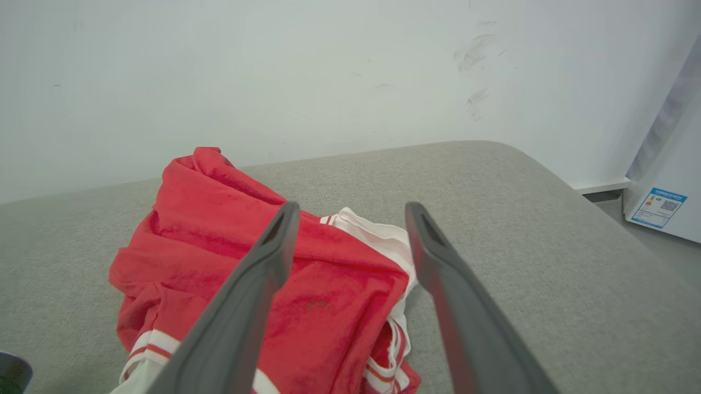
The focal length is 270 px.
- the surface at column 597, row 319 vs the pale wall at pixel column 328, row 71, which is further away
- The pale wall at pixel column 328, row 71.
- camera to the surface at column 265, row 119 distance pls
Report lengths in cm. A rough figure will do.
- 57 cm.
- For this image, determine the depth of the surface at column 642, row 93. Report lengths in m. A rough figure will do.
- 0.60 m.
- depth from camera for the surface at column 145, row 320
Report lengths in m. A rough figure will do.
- 0.19 m.
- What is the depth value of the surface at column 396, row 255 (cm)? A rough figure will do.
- 22 cm.
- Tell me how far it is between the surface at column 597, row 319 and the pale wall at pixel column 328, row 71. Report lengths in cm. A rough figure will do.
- 53 cm.
